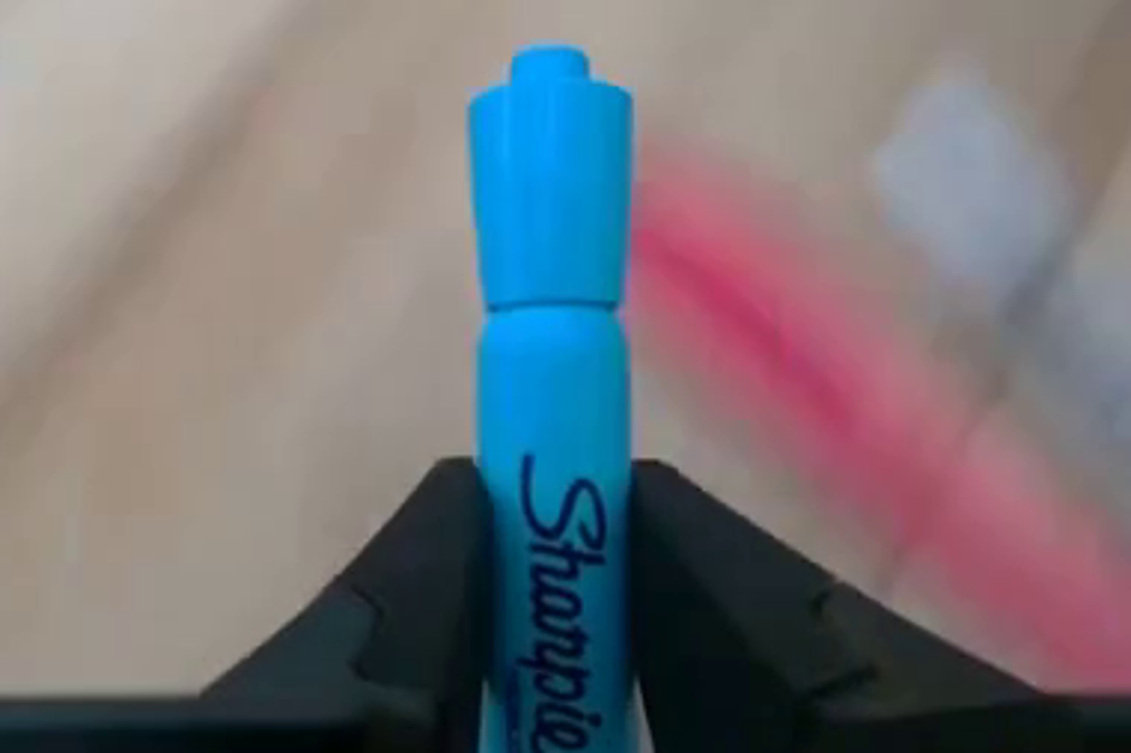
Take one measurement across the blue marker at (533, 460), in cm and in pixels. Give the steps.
Real size ≈ 1.5 cm
Edges: (479, 461), (628, 459)
Apparent size = √((628 - 479)² + (461 - 459)²) = 149 px
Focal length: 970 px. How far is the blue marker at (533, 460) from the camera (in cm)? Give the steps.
Depth = focal length · real size / apparent size = 970 · 1.5 / 149 = 9.8 cm
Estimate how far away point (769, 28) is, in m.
0.159
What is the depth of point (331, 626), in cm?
6.8
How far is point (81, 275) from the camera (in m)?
0.157
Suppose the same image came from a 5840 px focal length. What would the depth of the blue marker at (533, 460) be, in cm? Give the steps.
Depth = focal length · real size / apparent size = 5840 · 1.5 / 149 = 58.8 cm
